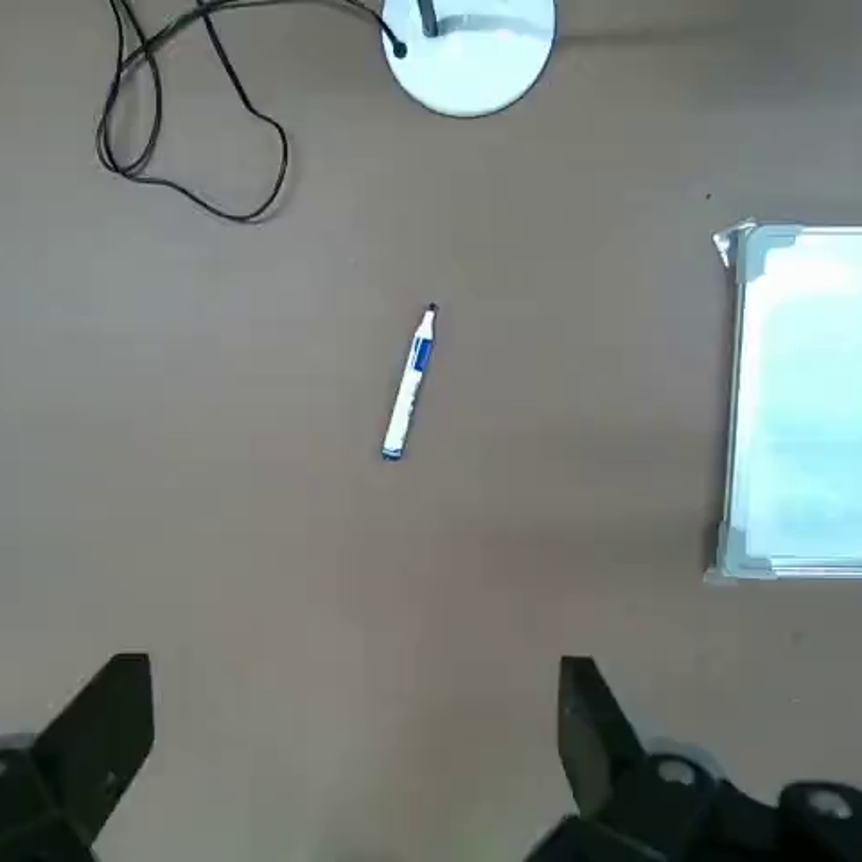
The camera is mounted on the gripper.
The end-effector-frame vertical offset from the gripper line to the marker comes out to 4 cm up.
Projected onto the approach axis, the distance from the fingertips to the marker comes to 45 cm.
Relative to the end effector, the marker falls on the right.
